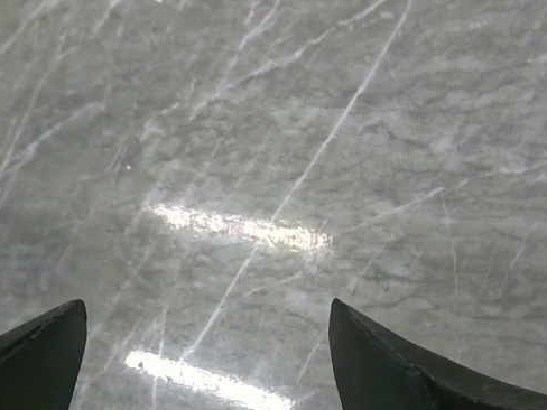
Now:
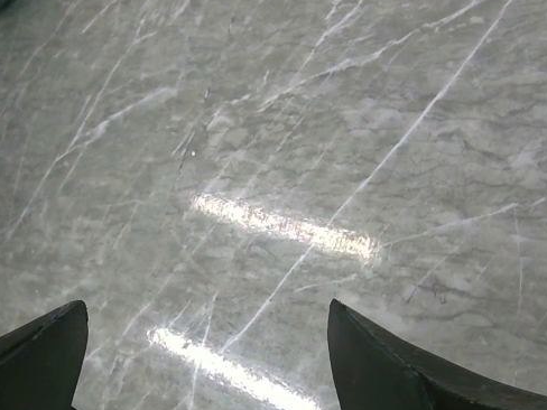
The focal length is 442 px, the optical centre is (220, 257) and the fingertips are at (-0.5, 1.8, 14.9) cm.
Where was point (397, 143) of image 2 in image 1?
[326, 139]
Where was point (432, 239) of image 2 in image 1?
[369, 229]
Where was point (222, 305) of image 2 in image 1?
[173, 317]
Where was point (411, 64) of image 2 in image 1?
[331, 61]
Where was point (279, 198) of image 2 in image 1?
[219, 204]
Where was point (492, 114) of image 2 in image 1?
[411, 104]
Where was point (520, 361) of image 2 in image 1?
[463, 338]
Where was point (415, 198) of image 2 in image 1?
[349, 191]
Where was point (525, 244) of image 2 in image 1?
[454, 225]
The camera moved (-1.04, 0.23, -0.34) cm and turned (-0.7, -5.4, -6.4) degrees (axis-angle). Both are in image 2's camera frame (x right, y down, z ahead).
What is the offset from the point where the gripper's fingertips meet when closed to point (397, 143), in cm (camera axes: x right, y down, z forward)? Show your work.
Match in image 1: (326, 139)
Lens distortion: small, but there's too little parallax to triangulate reliably
Depth by eye ≈ 31.0 cm
Right of the camera = (x − centre x) × depth / focal length = (397 − 220) × 31.0 / 442 = 12.4 cm
Down from the camera = (y − centre y) × depth / focal length = (143 − 257) × 31.0 / 442 = -8.0 cm
Offset = (right, down, depth) − fingertips = (12.4, -8.0, 31.0) − (-0.5, 1.8, 14.9) = (12.9, -9.8, 16.1) cm
Would the fingertips close on that exact spot? no
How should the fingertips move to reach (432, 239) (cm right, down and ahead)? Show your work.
Match in image 1: (369, 229)
Lens distortion: small, but there's too little parallax to triangulate reliably
Depth by eye ≈ 28.9 cm
Right of the camera = (x − centre x) × depth / focal length = (432 − 220) × 28.9 / 442 = 13.9 cm
Down from the camera = (y − centre y) × depth / focal length = (239 − 257) × 28.9 / 442 = -1.2 cm
Offset = (right, down, depth) − fingertips = (13.9, -1.2, 28.9) − (-0.5, 1.8, 14.9) = (14.4, -3.0, 14.0) cm
Would the fingertips close on that exact spot? no
